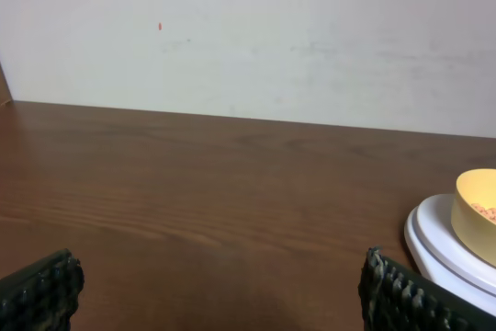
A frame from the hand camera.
Q1. Relative to the hand, does the yellow bowl at 485,185 fall on the left or right?
A1. Right

Q2. How far away from the viewer does the yellow bowl at 485,185 sit (millimetres)? Don't use digits.
A2. Three hundred sixteen millimetres

Q3. Distance, please: fingertips to the white scale at 448,265. Give it in millimetres. Don't use digits.
A3. Two hundred seventy-nine millimetres

